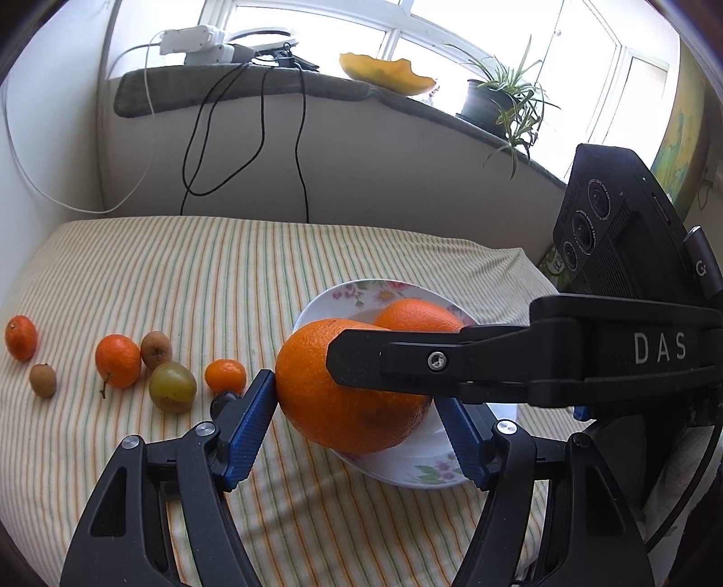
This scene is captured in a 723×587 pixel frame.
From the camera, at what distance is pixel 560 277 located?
70.3 cm

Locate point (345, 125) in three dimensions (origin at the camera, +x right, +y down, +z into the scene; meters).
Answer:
(-0.017, -0.275, 0.377)

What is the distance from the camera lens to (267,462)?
0.138 meters

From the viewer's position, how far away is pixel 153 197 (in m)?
0.349

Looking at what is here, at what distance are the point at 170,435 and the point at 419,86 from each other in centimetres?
55.4

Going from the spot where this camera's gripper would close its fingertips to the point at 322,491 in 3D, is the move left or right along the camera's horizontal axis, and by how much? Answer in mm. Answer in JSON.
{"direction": "left", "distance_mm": 19}

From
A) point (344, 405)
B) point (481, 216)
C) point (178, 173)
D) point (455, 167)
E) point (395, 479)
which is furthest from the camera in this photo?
point (481, 216)

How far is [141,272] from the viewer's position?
0.207 metres

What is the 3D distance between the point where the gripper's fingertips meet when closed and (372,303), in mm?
111

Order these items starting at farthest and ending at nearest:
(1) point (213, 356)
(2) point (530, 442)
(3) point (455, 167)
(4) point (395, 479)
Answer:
(3) point (455, 167) → (1) point (213, 356) → (4) point (395, 479) → (2) point (530, 442)

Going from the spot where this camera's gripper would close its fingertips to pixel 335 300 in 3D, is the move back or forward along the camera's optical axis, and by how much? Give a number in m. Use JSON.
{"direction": "forward", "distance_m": 0.087}

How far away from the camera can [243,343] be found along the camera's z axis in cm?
19.6

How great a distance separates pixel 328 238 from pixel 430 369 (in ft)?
0.922

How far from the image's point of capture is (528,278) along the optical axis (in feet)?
1.343

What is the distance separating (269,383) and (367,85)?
0.441 m

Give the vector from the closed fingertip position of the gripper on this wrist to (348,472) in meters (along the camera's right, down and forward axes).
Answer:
(-0.004, 0.071, 0.015)

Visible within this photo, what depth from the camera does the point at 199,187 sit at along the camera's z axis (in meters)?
0.360

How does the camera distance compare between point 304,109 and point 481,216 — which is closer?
point 304,109

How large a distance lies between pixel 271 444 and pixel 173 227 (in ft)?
0.857

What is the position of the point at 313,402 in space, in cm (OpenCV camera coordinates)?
(-1.5, 3.7, 9.5)

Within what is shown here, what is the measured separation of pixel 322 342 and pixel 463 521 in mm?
161

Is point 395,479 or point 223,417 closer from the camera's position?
point 223,417

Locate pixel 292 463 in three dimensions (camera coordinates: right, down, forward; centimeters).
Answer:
(-3.8, 9.7, 14.2)

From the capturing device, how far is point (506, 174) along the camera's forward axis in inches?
20.03

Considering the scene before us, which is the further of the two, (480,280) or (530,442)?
(480,280)

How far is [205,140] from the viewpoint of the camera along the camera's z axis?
12.48 inches

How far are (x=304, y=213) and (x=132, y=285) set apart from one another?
340 mm
